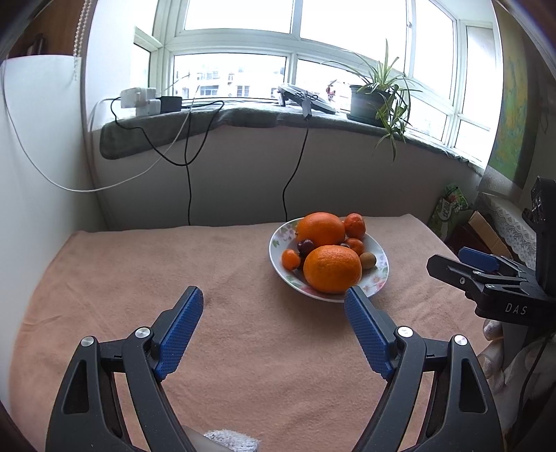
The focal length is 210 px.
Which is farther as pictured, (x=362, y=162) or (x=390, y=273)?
(x=362, y=162)

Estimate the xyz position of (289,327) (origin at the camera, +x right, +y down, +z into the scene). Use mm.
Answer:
(18, 112, 231)

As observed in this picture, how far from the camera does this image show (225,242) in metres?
0.343

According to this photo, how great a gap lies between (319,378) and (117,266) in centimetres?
32.1

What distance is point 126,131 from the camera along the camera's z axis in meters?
0.350

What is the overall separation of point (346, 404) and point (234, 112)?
0.510 metres

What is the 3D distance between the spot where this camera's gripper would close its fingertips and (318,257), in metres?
0.120

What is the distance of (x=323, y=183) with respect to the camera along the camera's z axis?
0.540 meters

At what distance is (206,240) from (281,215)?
10.34 inches

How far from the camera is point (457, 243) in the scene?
64.4 cm

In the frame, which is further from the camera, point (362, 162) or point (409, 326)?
point (362, 162)

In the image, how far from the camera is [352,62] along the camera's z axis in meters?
0.953

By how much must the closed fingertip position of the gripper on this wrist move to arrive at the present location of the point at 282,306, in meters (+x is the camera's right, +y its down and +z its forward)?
(0.011, 0.059, 0.126)

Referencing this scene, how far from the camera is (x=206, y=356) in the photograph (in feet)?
0.621

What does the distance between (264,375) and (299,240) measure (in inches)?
7.60

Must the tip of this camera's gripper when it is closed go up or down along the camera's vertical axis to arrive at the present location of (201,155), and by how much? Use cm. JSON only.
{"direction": "up", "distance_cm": 19.9}

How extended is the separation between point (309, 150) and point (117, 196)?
493 millimetres

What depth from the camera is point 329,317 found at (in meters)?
0.243

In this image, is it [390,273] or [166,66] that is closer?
[390,273]

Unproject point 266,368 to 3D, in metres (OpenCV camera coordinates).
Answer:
(-0.008, 0.140, 0.186)

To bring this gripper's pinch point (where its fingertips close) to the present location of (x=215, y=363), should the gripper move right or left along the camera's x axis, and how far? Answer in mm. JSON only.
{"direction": "left", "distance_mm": 60}

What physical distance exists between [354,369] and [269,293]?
14.3 centimetres

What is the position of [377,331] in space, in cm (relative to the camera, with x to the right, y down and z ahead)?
(4.2, 4.0, 7.2)

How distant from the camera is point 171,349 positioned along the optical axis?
0.067 metres

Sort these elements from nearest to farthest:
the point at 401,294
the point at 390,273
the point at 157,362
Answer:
the point at 157,362
the point at 401,294
the point at 390,273

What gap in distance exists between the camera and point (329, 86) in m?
1.006

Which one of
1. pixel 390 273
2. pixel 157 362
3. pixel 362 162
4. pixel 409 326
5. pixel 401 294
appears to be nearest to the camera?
pixel 157 362
